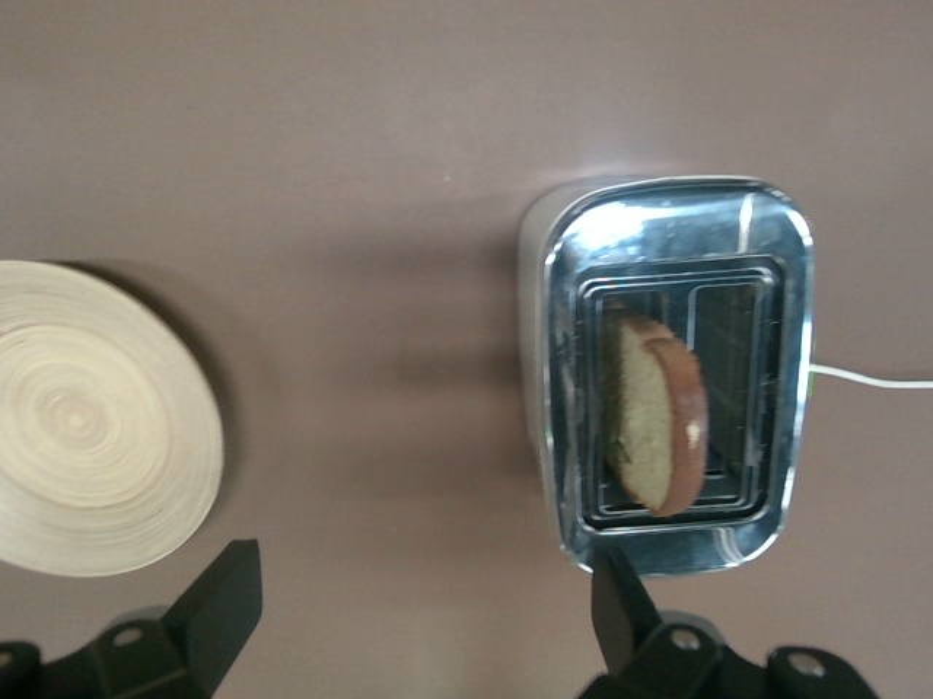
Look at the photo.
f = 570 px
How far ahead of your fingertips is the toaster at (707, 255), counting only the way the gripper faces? 15.0 cm
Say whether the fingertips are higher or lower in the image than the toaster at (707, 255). lower
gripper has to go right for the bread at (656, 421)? yes
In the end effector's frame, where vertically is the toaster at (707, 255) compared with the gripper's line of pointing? 9.5 cm up
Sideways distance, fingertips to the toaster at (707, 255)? 14.0 cm to the right
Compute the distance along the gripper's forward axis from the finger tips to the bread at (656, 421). 13.1 cm
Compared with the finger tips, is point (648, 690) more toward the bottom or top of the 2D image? bottom
